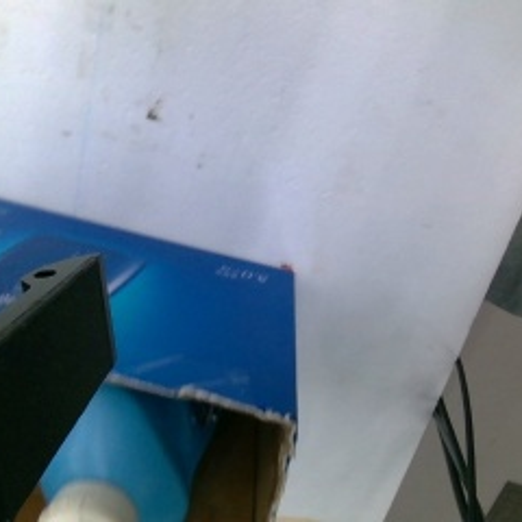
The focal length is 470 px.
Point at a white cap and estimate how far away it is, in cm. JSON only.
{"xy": [90, 501], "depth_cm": 16.9}
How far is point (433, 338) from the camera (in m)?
0.359
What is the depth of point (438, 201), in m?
0.324
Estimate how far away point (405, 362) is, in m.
0.365
